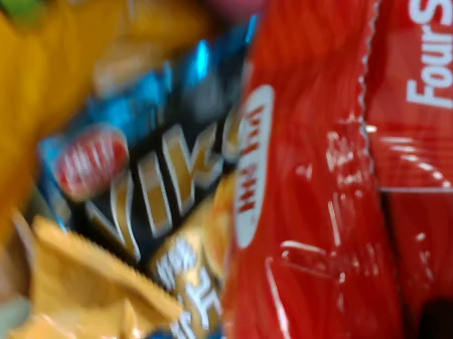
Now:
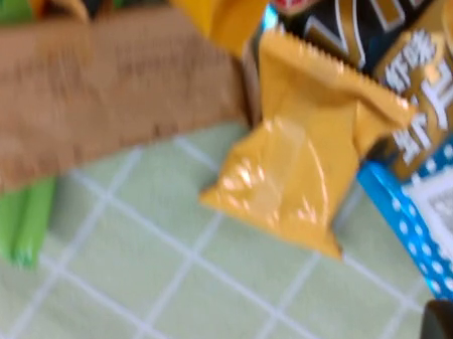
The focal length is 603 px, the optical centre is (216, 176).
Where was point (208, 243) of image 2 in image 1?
out of view
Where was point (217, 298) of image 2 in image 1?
out of view
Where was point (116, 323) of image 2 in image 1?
out of view
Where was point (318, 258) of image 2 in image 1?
out of view
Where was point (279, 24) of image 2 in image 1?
[62, 208]
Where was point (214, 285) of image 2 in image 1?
out of view
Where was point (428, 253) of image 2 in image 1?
out of view
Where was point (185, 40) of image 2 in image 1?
out of view
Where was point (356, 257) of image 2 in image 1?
out of view
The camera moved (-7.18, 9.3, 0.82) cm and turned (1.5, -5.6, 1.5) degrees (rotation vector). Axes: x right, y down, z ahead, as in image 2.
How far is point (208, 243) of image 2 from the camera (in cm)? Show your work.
Same point in image 1: out of view, so can't triangulate
Estimated depth ≈ 29.1 cm
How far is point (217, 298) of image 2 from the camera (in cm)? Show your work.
Same point in image 1: out of view, so can't triangulate
Estimated depth ≈ 29.4 cm
